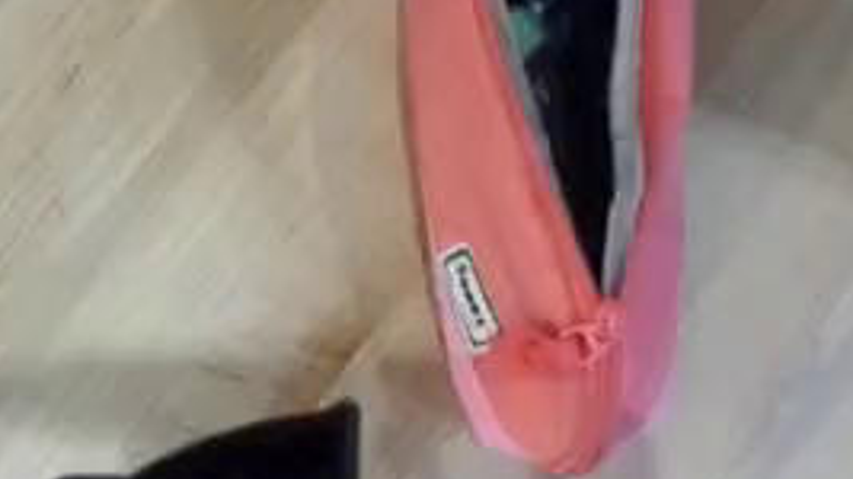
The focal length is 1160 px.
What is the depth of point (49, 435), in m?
0.42
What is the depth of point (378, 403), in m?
0.43
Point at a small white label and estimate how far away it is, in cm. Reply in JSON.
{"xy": [458, 266], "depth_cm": 39.5}
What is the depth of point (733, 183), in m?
0.45
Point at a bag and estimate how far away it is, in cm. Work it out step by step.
Position in the image: (544, 11)
Edges: (407, 126), (685, 126)
Apparent size = 685 - 407 = 278 px
Actual size ≈ 9.5 cm
Distance = focal length * actual size / apparent size = 1160 * 9.5 / 278 = 39.6 cm
